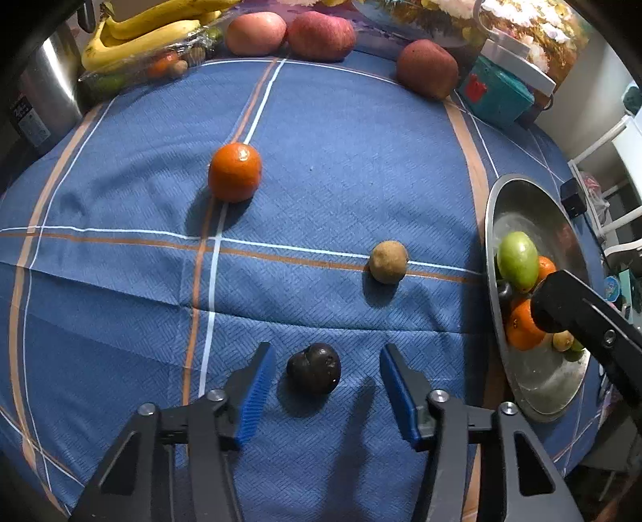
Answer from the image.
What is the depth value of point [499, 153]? I'd say 213 millimetres.
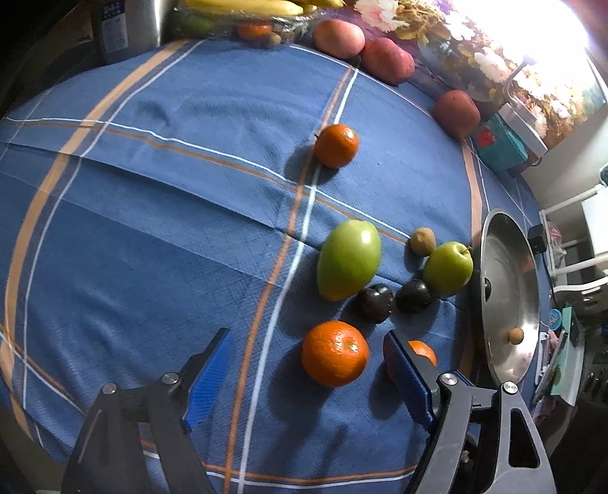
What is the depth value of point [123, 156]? I'd say 122 millimetres.
